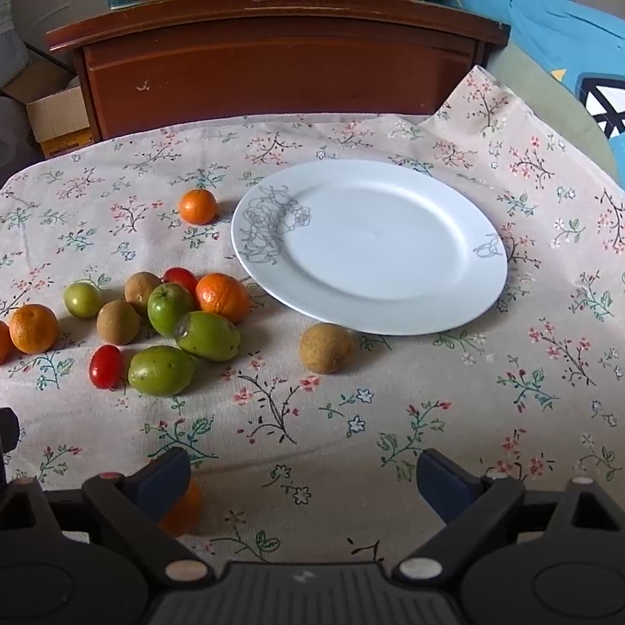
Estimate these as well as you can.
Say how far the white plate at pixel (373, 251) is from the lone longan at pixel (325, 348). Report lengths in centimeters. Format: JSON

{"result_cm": 10.7}

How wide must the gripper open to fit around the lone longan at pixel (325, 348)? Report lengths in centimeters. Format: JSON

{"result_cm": 3.0}

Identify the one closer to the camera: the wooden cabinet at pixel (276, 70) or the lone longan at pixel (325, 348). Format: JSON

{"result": "lone longan"}

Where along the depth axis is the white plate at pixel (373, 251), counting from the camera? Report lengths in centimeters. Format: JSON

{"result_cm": 27.5}

